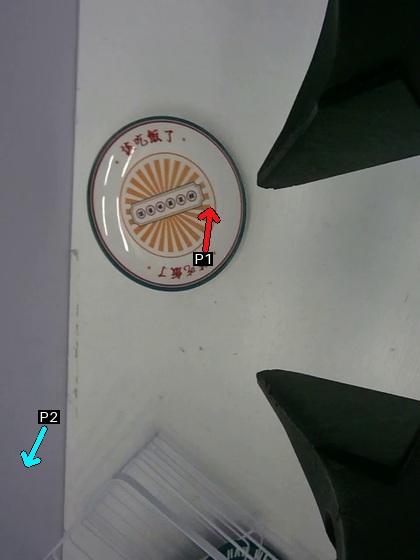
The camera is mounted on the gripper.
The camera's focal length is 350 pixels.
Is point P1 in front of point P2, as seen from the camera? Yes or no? yes
